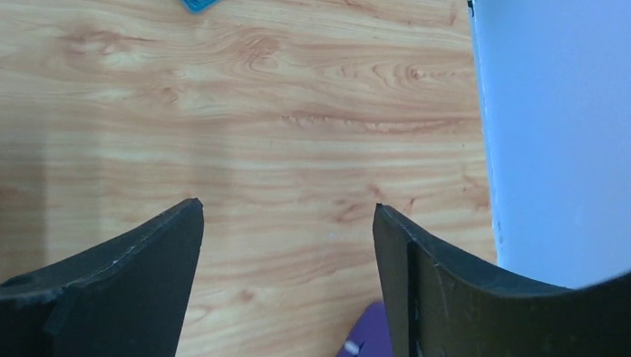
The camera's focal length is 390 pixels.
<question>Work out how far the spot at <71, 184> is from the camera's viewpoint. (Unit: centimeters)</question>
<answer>Approximately 24.4 cm.</answer>
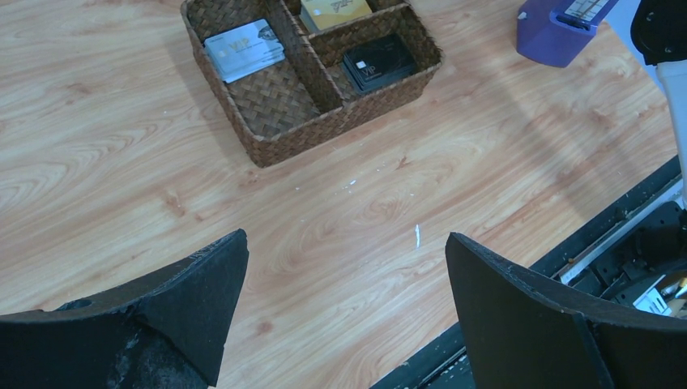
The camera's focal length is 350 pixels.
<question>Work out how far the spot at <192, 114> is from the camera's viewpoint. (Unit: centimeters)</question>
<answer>Approximately 42.6 cm.</answer>
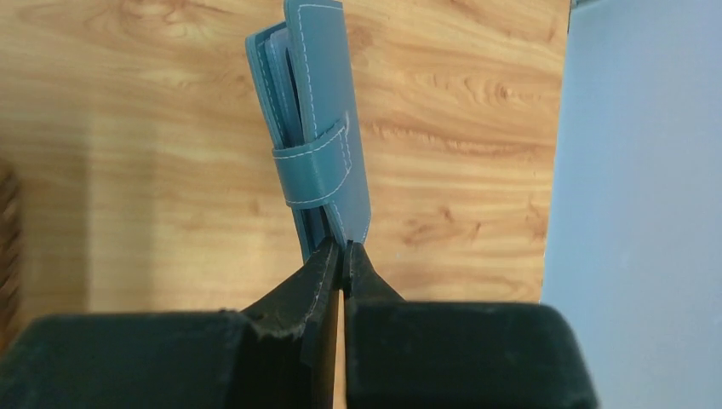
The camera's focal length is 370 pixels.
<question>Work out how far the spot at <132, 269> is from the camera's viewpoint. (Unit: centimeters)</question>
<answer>Approximately 20.3 cm.</answer>
